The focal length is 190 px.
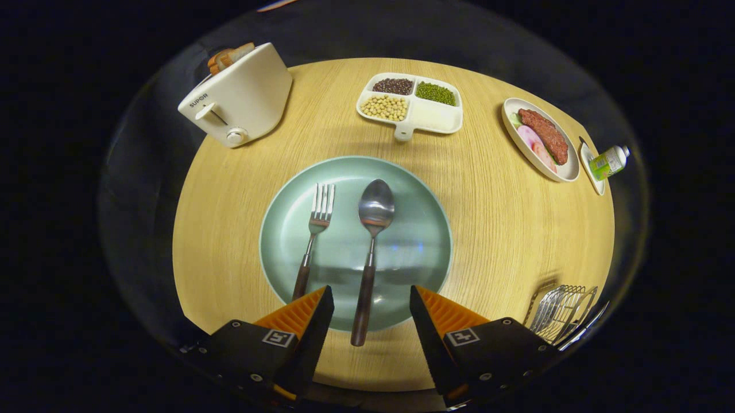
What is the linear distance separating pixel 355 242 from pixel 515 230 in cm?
21.2

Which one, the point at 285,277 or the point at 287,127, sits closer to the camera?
the point at 285,277

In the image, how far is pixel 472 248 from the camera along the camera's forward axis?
0.201 metres

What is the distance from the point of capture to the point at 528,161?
8.54 inches

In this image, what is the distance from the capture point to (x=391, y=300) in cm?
18.3

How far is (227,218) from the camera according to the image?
22.2 cm

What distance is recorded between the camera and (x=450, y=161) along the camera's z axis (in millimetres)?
226

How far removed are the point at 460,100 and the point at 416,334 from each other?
1.310 feet

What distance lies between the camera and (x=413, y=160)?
0.230 m

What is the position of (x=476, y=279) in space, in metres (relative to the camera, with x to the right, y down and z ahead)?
(0.128, 0.092, 0.193)

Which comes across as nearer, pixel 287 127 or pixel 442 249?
pixel 442 249

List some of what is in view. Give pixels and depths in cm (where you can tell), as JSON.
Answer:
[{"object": "round pale-wood worktop", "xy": [506, 230], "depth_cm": 20.1}, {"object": "round pale-green plate", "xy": [414, 195], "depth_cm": 19.9}, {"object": "wire cutlery holder", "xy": [559, 312]}, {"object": "dark handle", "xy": [302, 280], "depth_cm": 17.1}]

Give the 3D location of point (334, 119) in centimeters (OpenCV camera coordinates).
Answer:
(-5.9, -16.7, 25.3)

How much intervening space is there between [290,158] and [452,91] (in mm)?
305

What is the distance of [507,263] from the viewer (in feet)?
0.631

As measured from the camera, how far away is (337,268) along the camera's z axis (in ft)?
0.646

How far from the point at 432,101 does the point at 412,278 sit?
0.285 m

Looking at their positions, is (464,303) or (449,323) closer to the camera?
(449,323)
